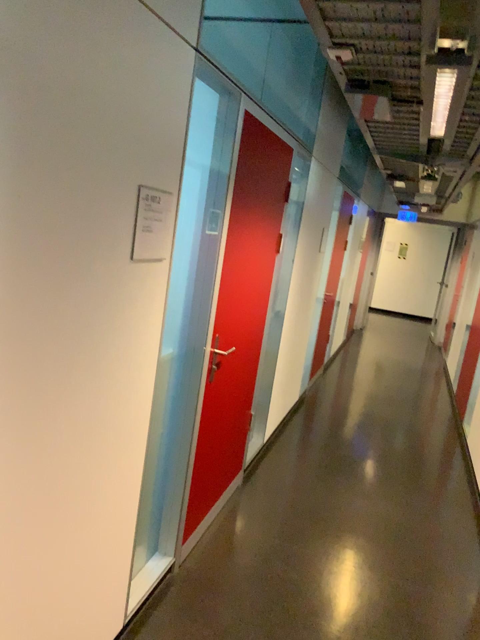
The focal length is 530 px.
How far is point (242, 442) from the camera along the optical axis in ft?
11.1

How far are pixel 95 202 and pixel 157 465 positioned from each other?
136 centimetres

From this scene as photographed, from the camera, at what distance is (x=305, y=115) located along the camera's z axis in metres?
3.62

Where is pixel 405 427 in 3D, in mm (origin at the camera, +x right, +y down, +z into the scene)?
(1509, 1042, 4844)

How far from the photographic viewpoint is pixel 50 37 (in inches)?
41.9

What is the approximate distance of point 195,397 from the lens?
2416 millimetres

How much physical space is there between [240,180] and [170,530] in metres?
1.63

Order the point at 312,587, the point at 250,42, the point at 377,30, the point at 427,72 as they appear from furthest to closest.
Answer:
the point at 250,42 → the point at 312,587 → the point at 427,72 → the point at 377,30

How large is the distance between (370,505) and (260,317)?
55.9 inches

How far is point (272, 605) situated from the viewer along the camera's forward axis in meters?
2.35

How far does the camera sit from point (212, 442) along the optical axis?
2.74 meters

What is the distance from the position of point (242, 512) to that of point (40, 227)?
2.40m

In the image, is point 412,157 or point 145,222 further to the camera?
point 412,157

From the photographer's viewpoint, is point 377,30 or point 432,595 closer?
point 377,30

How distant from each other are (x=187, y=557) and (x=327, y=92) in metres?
3.17

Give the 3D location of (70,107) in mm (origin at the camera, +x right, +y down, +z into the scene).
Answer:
(-369, -448, 1162)

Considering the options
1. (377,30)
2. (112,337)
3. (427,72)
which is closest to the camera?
(112,337)

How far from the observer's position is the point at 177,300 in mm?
2252

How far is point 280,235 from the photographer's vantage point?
3.42 metres

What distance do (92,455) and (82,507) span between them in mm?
157

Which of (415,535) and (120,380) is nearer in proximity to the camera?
(120,380)

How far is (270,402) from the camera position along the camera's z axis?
13.0ft

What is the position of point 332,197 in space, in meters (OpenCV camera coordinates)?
(0.81, -1.00, 4.62)
